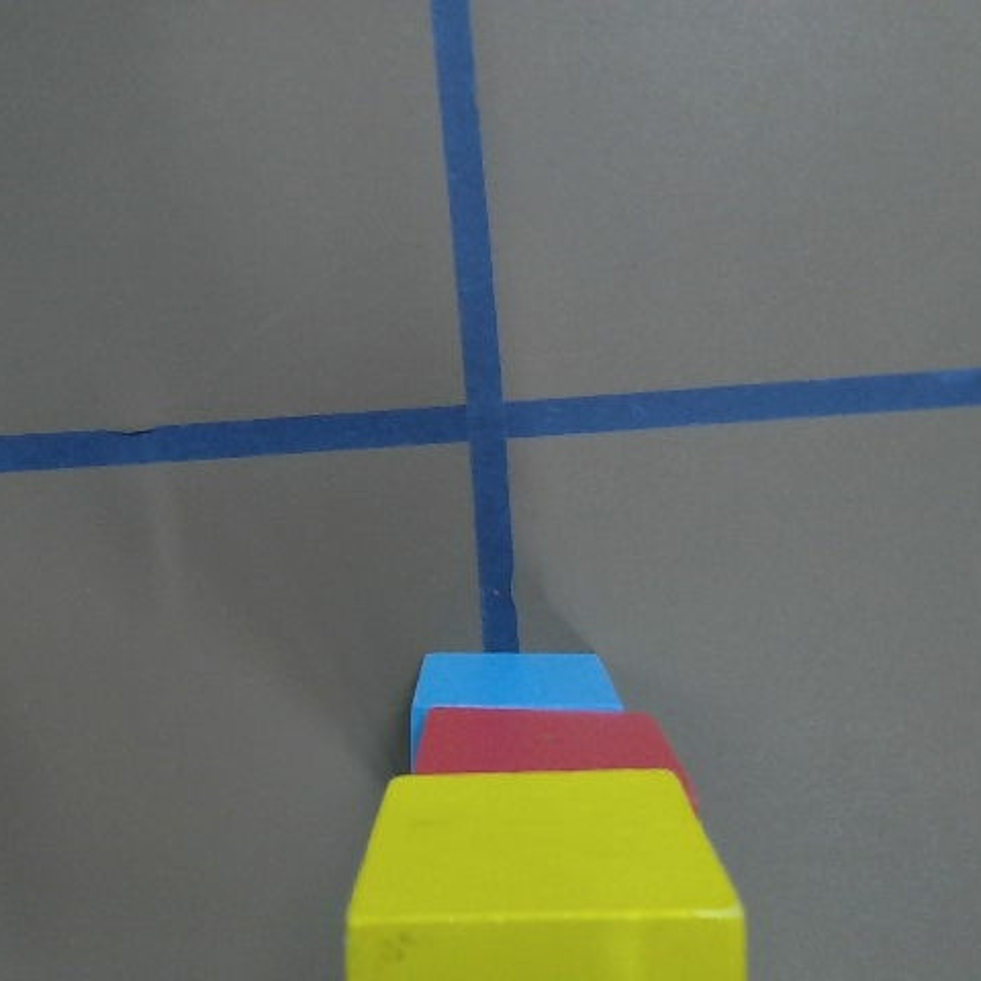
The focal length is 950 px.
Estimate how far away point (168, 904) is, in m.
0.27
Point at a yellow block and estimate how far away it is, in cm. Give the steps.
Pixel: (497, 877)
Edge pixels: (360, 875), (726, 875)
Span in the image = 726 - 360 = 366 px
Physical span: about 5.0 cm
Distance = focal length * physical span / span in the image = 950 * 5.0 / 366 = 13.0 cm
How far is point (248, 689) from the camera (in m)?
0.27
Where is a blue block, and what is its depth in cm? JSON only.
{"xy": [552, 683], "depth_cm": 23.7}
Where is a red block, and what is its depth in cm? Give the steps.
Pixel: (466, 740)
Edge pixels: (426, 729), (679, 763)
Span in the image = sqrt((679 - 426)^2 + (763 - 729)^2) = 255 px
Physical span: about 5.2 cm
Distance = focal length * physical span / span in the image = 950 * 5.2 / 255 = 19.4 cm
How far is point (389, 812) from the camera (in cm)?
14.6
